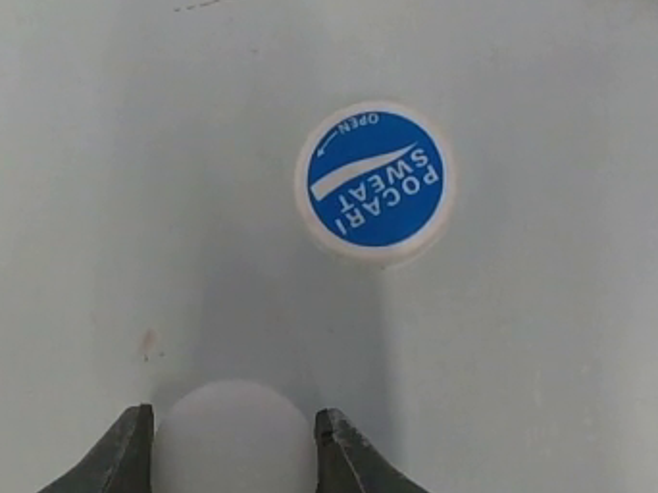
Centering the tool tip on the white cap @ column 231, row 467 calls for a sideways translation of 1 mm left.
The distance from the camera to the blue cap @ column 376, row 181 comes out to 137 mm.
